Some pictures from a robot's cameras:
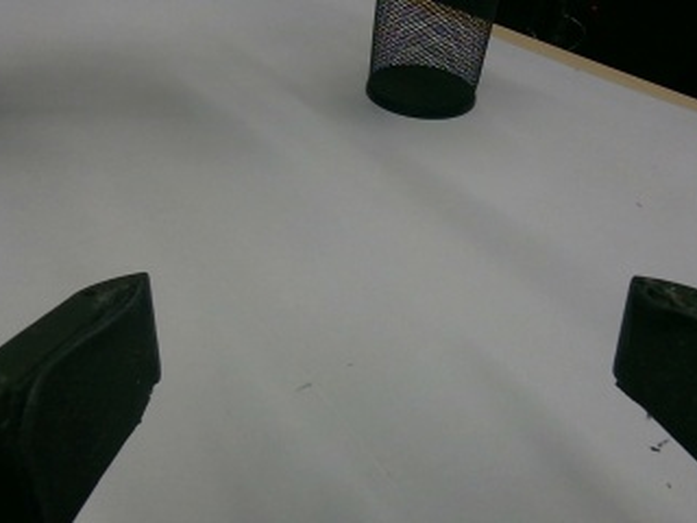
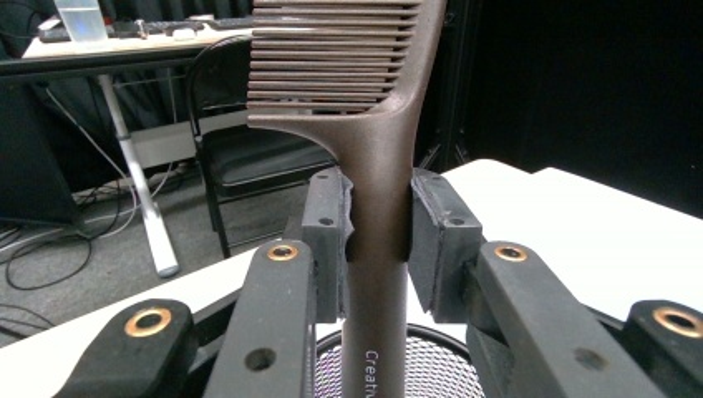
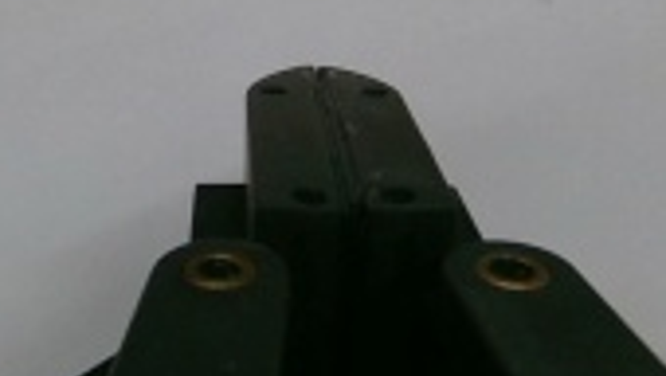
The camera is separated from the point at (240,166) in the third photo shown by fourteen centimetres.
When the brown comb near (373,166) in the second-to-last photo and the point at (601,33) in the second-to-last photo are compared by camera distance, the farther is the point at (601,33) in the second-to-last photo.
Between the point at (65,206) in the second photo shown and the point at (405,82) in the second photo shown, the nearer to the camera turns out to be the point at (405,82) in the second photo shown.
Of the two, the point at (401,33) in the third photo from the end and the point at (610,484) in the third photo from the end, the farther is the point at (401,33) in the third photo from the end.
